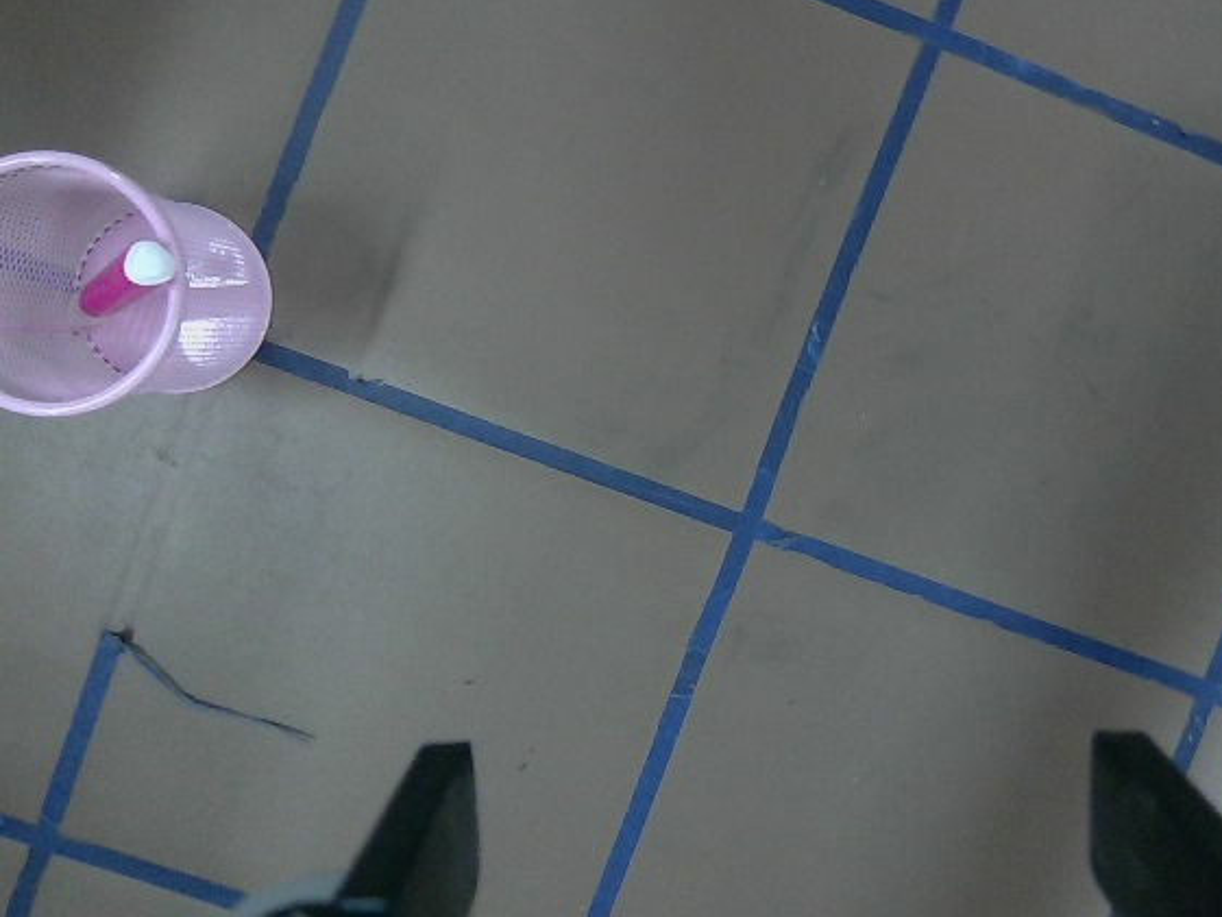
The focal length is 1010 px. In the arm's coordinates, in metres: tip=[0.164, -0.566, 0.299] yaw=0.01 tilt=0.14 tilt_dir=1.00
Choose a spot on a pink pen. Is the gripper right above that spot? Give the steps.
Pink pen: at (142, 269)
Going straight down, the gripper lands at: (680, 526)
Gap right in the image ~ -0.180 m
Gap up in the image ~ 0.104 m
Image right, in the arm's axes = (cos(yaw), sin(yaw)) = (cos(0.01), sin(0.01)) = (1.000, 0.010)
Image up, in the arm's axes = (-sin(yaw), cos(yaw)) = (-0.010, 1.000)
Move = gap right * image right + gap up * image up = -0.180 * (1.000, 0.010) + 0.104 * (-0.010, 1.000) = (-0.181, 0.102) m
Target = tip + move = (0.164, -0.566) + (-0.181, 0.102) = (-0.017, -0.464) m
Length of the move = sqrt((-0.181)**2 + 0.102**2) = 0.208 m
Lined up (within 0.02 m)? 0.208 >= 0.02, so no
